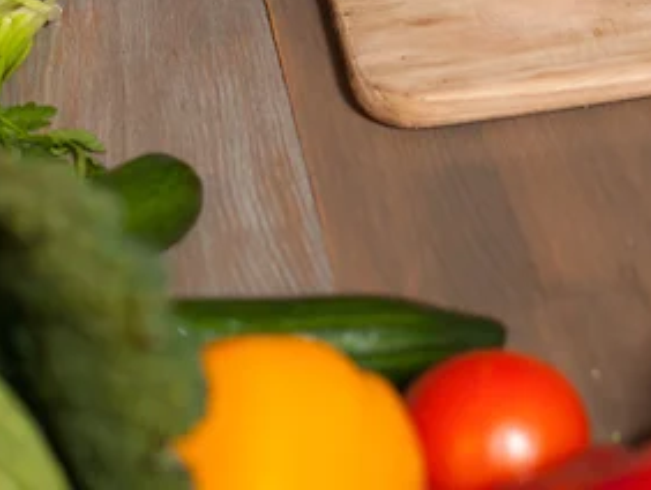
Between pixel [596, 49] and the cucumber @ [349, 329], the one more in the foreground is the cucumber @ [349, 329].
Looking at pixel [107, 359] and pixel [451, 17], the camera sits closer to pixel [107, 359].
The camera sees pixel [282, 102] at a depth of 45 in.
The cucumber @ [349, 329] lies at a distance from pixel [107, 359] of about 7 in.
